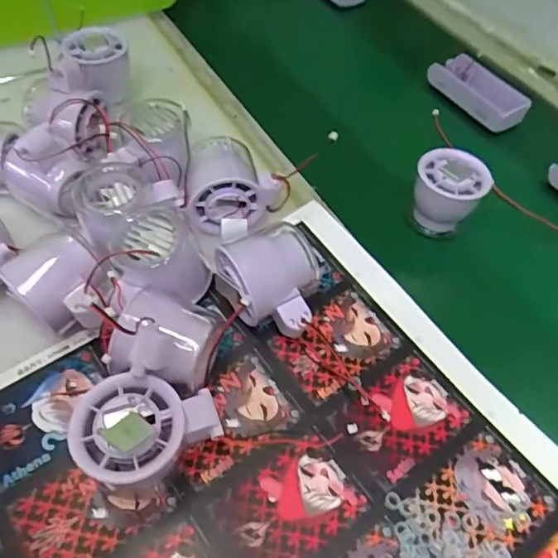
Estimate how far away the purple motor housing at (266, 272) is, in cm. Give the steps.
Edge pixels: (285, 222), (285, 335)
Physical span ~ 8.0 cm
Apparent span = 335 - 222 = 113 px
Focal length ~ 520 px
Depth = focal length * physical span / apparent span = 520 * 8.0 / 113 = 36.8 cm
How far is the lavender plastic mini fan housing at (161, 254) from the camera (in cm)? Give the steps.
Edge pixels: (112, 264), (205, 264)
Physical span ~ 6.6 cm
Apparent span = 205 - 112 = 93 px
Depth = focal length * physical span / apparent span = 520 * 6.6 / 93 = 36.9 cm
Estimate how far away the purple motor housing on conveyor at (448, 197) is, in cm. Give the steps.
Edge pixels: (446, 147), (446, 234)
Physical span ~ 7.6 cm
Apparent span = 234 - 147 = 87 px
Depth = focal length * physical span / apparent span = 520 * 7.6 / 87 = 45.4 cm
